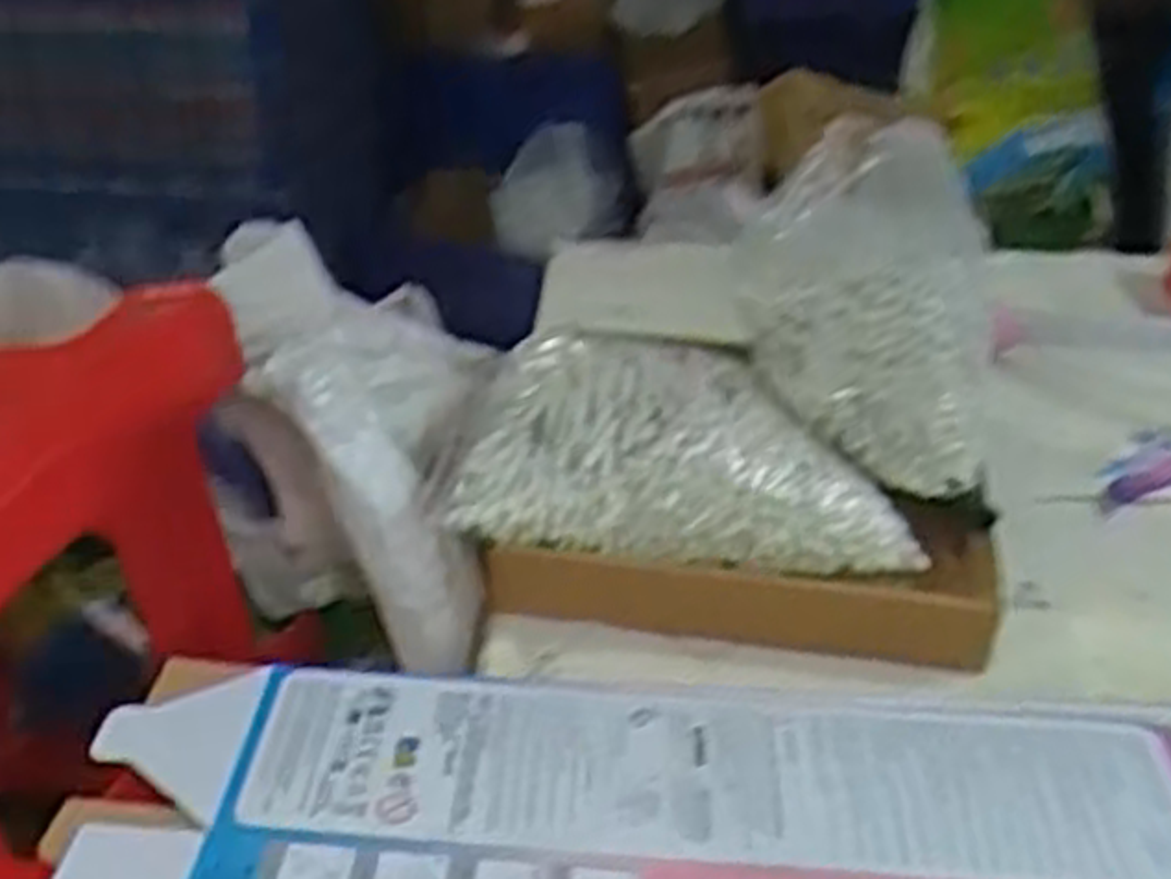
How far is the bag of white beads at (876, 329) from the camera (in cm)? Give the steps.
Edge pixels: (909, 116), (921, 497)
True size ≈ 28.4 cm
Size in pixels = √((921 − 909)² + (497 − 116)²) = 381 px
Focal length ≈ 1380 px
Depth = focal length × true size / size in pixels = 1380 × 28.4 / 381 = 102.9 cm
